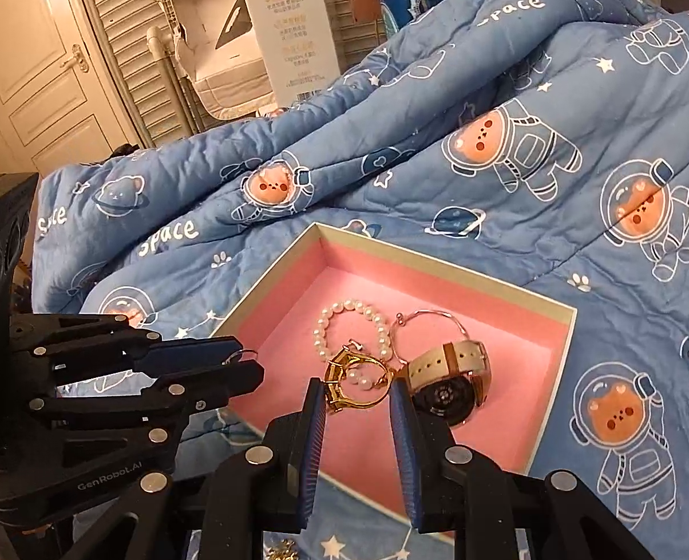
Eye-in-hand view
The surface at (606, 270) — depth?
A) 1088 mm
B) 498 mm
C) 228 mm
C)
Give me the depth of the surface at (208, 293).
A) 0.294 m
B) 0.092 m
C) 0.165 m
A)
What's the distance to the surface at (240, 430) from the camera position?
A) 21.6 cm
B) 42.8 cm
A)
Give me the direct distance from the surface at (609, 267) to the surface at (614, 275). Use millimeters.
8 mm
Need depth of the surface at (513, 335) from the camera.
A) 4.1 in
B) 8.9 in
B)
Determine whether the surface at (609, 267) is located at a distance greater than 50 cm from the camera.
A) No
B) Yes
A)
